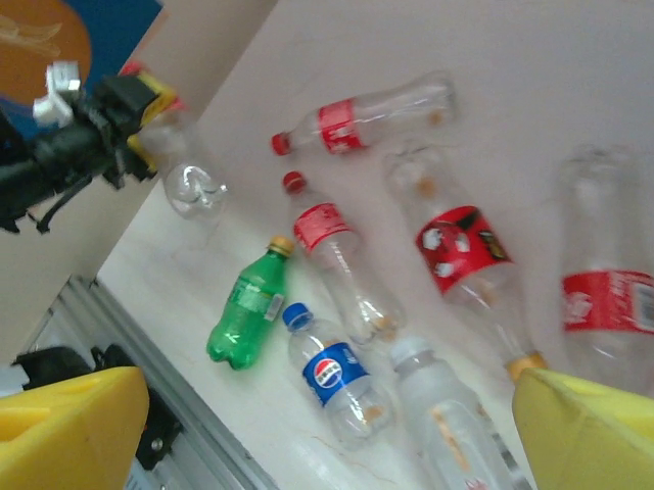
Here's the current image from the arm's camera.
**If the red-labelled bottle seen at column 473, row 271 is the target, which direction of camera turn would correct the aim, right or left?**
right

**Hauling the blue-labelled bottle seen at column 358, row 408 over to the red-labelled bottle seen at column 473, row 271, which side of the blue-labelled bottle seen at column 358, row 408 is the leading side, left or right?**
right

